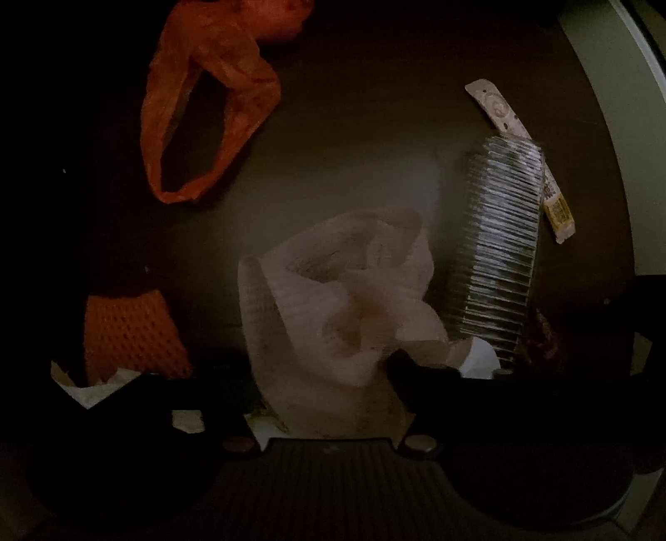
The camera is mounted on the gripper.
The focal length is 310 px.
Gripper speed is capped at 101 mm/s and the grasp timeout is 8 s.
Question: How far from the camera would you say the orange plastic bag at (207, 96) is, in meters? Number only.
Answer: 0.179

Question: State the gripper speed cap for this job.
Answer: The gripper speed is capped at 101 mm/s.

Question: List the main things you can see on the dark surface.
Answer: Orange plastic bag, crumpled whitish cloth or paper, clear ridged object, narrow packet, orange textured piece

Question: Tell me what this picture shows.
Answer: A dark gripper reaches over a dimly lit dark surface scattered with a crumpled whitish sheet, an orange plastic bag, a clear ridged object, a narrow packet and an orange textured piece.

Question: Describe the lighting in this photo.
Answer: Very dim, with dark edges

